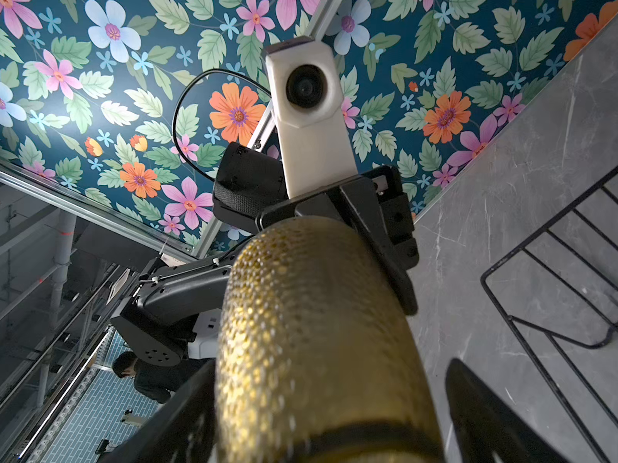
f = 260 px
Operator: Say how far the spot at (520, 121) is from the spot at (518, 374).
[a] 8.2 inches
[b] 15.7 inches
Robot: [b]
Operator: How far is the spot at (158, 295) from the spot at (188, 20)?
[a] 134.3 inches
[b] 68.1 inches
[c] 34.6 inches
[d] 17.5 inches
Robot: [d]
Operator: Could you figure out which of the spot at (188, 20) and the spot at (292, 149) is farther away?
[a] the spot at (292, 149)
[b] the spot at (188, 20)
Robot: [b]
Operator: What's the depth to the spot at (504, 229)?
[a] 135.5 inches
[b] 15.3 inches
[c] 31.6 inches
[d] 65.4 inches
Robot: [b]
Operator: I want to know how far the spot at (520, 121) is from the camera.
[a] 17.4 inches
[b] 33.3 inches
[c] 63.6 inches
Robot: [a]
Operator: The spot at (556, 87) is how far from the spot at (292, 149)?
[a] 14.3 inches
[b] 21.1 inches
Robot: [b]
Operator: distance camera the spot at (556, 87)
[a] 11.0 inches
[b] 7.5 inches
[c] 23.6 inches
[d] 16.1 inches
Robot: [d]
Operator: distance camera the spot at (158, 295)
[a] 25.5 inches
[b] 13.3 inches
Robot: [b]
